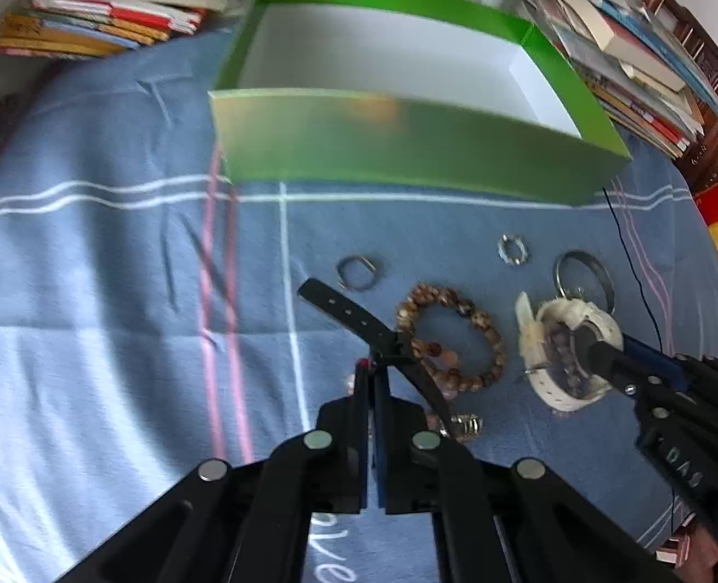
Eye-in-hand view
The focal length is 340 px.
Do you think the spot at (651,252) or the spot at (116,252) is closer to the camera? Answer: The spot at (116,252)
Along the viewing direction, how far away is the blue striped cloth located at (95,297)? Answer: Around 15.0 cm
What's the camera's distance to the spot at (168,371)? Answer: Around 14.9 cm
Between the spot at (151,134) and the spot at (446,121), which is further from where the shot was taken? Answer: The spot at (151,134)
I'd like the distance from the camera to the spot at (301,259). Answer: Around 18.3 cm
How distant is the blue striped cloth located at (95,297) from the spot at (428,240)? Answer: Around 20.3 cm
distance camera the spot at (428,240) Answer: Around 19.9 cm
